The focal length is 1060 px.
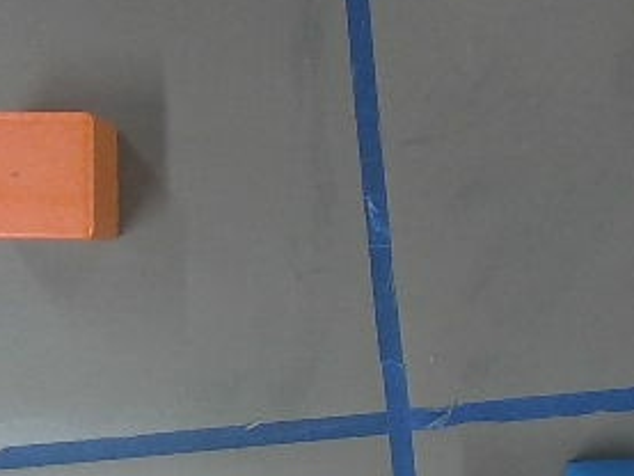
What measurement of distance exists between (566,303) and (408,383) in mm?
75

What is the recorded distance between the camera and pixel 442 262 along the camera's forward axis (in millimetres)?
457

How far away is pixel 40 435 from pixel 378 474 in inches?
5.89

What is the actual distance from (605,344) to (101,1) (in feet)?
0.85

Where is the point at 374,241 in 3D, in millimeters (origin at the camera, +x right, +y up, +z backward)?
(24, -2, -458)

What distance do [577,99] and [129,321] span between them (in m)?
0.21

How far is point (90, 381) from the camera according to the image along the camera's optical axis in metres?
0.46

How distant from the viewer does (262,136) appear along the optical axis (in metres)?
0.46

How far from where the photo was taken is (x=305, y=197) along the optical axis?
0.46 m

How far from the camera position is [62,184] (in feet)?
1.35

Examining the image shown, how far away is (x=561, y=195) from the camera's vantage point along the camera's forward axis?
457 millimetres

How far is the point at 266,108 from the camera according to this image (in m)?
0.46

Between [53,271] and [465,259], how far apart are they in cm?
17.8

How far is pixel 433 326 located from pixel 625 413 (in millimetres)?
90

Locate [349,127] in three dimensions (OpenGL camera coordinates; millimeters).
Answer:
(13, 47, -458)

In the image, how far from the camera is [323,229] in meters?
0.46

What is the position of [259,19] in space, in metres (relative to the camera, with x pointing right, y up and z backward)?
(-0.024, 0.092, -0.459)

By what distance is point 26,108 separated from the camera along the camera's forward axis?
18.13 inches
